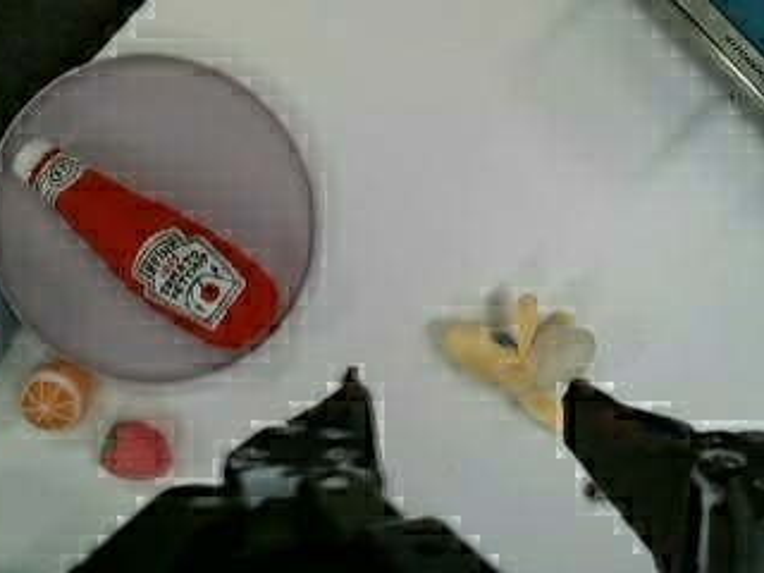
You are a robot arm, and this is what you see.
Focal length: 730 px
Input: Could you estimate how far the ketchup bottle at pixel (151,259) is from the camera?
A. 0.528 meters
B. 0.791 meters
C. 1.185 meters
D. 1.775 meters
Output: A
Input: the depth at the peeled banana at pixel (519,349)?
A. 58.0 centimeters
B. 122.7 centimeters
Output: A
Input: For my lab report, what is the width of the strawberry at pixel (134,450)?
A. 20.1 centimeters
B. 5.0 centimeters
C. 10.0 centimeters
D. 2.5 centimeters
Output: B
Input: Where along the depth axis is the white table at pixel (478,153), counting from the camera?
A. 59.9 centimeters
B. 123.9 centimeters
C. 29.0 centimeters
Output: A
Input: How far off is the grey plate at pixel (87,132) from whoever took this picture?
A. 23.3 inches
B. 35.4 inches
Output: A
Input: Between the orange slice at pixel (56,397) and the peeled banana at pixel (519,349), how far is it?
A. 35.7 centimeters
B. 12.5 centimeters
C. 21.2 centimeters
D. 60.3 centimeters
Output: A
